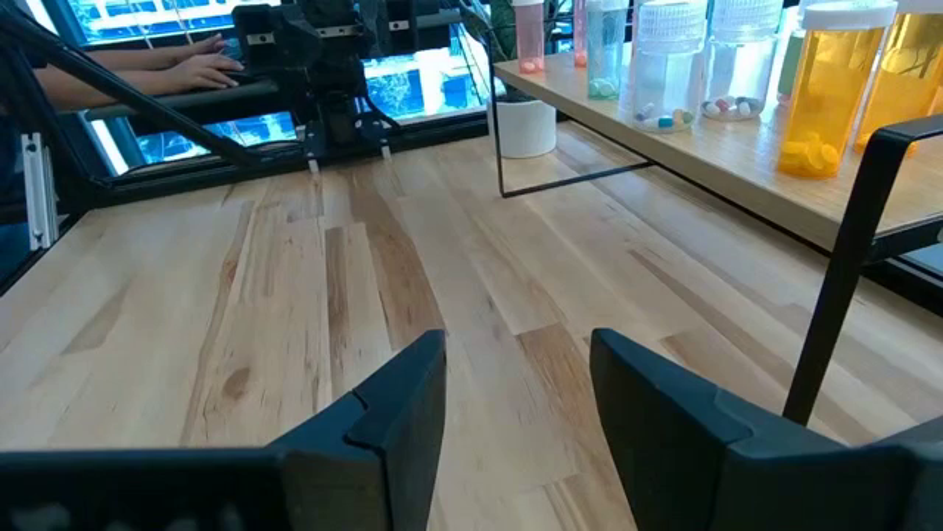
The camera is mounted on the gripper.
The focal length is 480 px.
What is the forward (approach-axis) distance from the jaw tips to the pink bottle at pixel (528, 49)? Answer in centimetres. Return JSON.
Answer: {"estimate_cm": 37.1}
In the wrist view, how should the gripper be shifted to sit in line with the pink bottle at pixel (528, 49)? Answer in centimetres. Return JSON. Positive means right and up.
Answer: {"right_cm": 3.1, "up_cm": 8.8}
